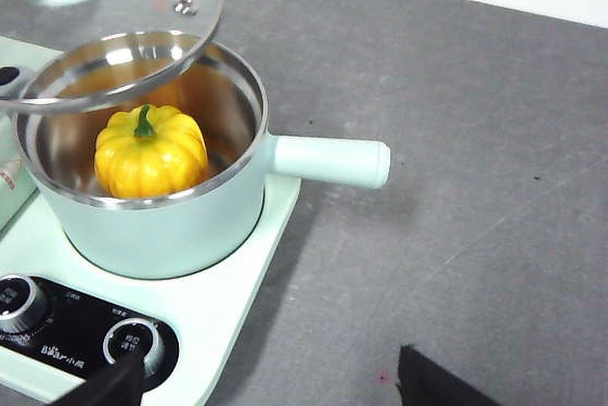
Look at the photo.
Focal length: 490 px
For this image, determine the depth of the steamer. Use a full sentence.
The steamer appears at a camera distance of 29.3 cm.
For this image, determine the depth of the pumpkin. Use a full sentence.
The pumpkin appears at a camera distance of 33.6 cm.
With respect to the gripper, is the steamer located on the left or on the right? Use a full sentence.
Measured against the claw, the steamer lies left.
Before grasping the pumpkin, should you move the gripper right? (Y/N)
N
